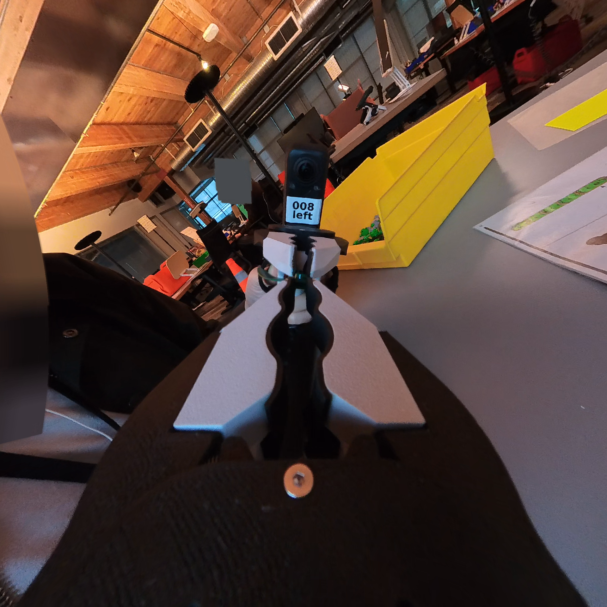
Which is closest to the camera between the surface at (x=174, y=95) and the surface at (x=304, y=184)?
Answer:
Looking at the surface at (x=174, y=95) and the surface at (x=304, y=184), the camera sits closer to the surface at (x=304, y=184).
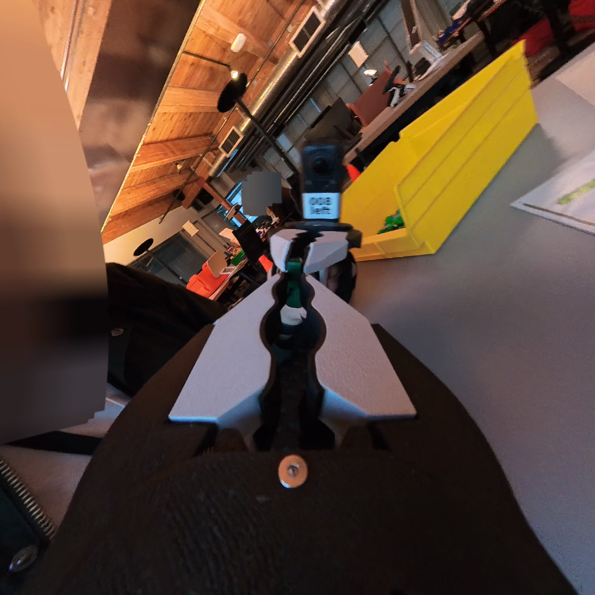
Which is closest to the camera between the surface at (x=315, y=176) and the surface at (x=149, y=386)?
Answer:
Looking at the surface at (x=315, y=176) and the surface at (x=149, y=386), the camera sits closer to the surface at (x=149, y=386).
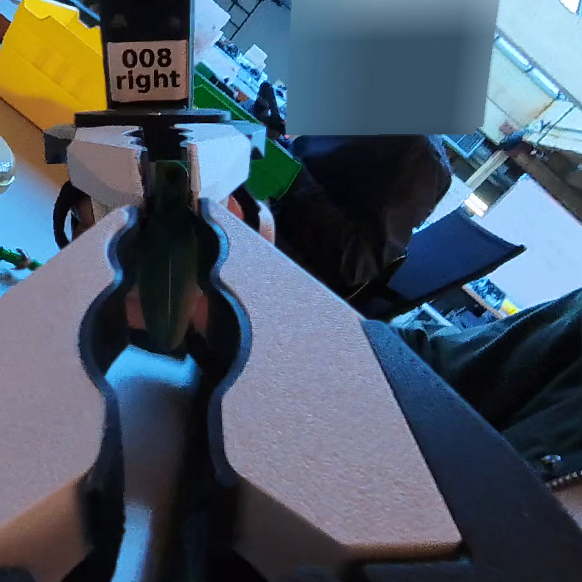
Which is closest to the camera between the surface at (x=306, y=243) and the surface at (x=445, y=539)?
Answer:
Looking at the surface at (x=306, y=243) and the surface at (x=445, y=539), the camera sits closer to the surface at (x=445, y=539).
